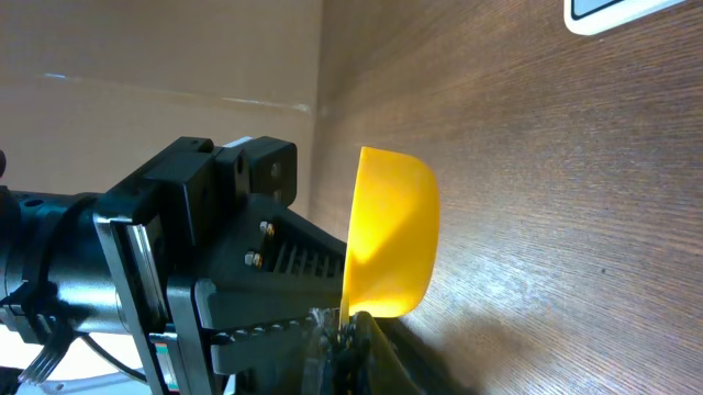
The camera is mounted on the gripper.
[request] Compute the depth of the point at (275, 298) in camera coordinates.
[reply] Approximately 4.9 inches
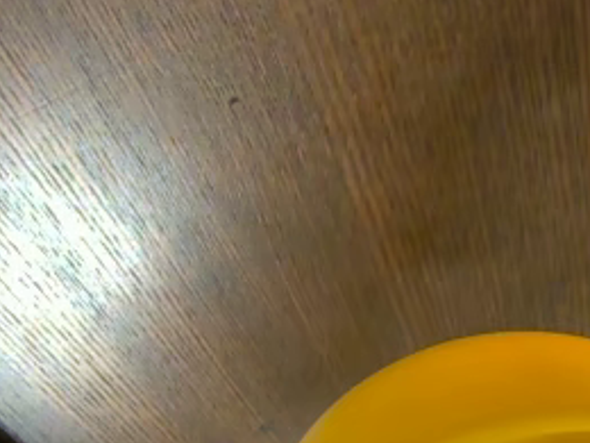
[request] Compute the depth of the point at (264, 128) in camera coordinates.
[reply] Approximately 7.5 inches
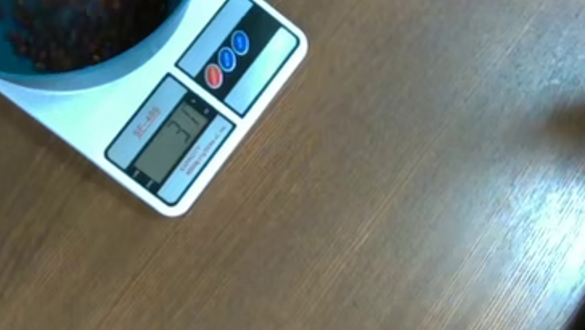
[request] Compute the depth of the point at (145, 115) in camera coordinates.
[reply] Approximately 12.8 inches
